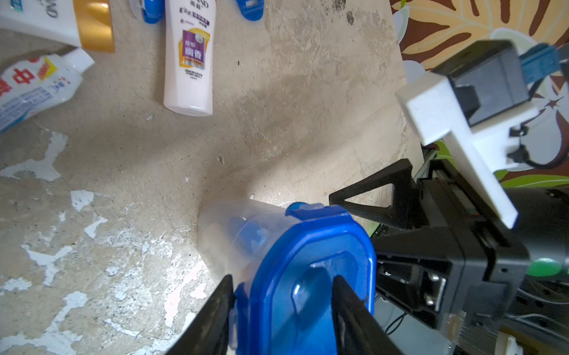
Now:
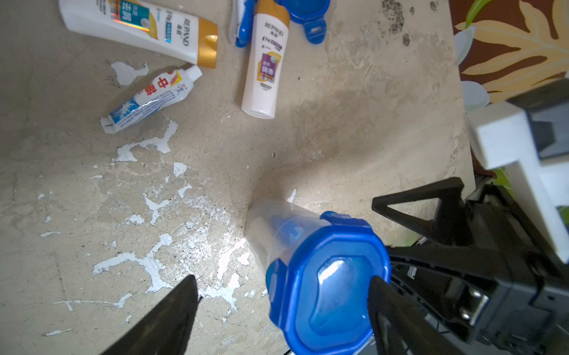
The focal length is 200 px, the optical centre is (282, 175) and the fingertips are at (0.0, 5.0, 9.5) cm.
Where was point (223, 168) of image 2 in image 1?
[151, 186]
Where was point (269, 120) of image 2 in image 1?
[207, 117]
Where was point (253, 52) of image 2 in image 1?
[170, 29]
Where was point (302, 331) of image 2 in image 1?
out of view
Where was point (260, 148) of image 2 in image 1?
[201, 153]
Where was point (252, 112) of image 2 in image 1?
[180, 109]
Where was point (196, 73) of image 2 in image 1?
[83, 60]
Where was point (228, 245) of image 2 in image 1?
[175, 282]
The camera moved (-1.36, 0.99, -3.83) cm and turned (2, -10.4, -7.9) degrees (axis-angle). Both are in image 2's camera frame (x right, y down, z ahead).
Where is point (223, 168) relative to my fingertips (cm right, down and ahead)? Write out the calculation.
Same point in image 1: (151, 186)
Lens distortion: small
Corrected for the turn = (151, 186) rotated by (-2, 10.4, 7.9) degrees = (197, 178)
Shift in x = 197 - 223 = -26 px
Pixels from centre = 197 - 282 = -85 px
Depth = (focal length * move right - pixels from centre * move ahead) / shift = (200 * (-1.36) - (-85) * (-3.83)) / (-26) = (-272 - 325.55) / (-26) = -597.55 / (-26) = 23.0 cm
Right of the camera = (x - centre x) * depth / focal length = (223 - 282) * 23.0 / 200 = -6.8 cm
Down from the camera = (y - centre y) * depth / focal length = (168 - 175) * 23.0 / 200 = -0.8 cm
Offset = (right, down, depth) - fingertips = (-6.8, -0.8, 23.0) - (0.0, 5.0, 9.5) = (-6.8, -5.8, 13.5) cm
Between the fingers? no
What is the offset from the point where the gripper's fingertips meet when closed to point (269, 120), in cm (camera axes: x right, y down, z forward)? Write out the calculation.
Same point in image 1: (207, 117)
Lens distortion: small
Corrected for the turn = (207, 117) rotated by (-2, 10.4, 7.9) degrees = (254, 120)
Shift in x = 254 - 269 = -15 px
Pixels from centre = 254 - 282 = -28 px
Depth = (focal length * move right - pixels from centre * move ahead) / shift = (200 * (-1.36) - (-28) * (-3.83)) / (-15) = (-272 - 107.24) / (-15) = -379.24 / (-15) = 25.3 cm
Right of the camera ~ -1.6 cm
Down from the camera ~ -6.5 cm
Offset = (right, down, depth) - fingertips = (-1.6, -6.5, 25.3) - (0.0, 5.0, 9.5) = (-1.6, -11.5, 15.8) cm
Between the fingers? no
